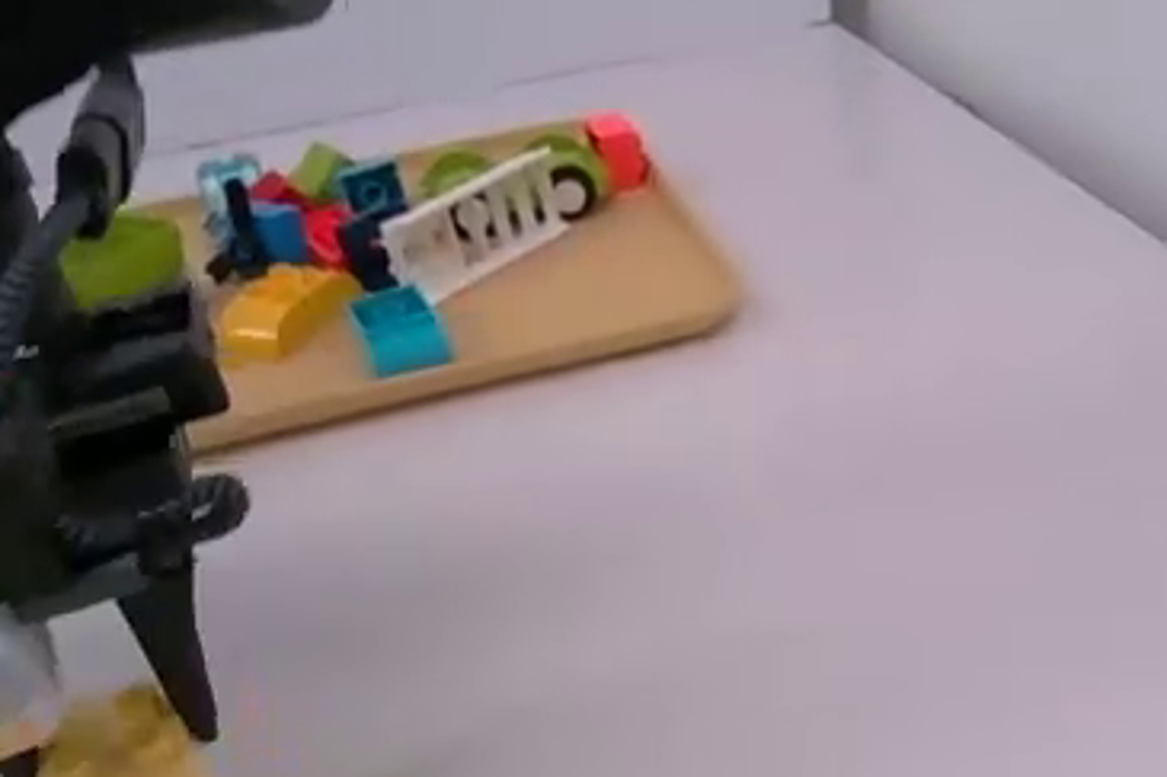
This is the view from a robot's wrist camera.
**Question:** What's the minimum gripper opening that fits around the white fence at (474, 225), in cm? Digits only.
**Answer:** 4.1

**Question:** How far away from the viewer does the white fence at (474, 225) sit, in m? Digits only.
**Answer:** 0.590

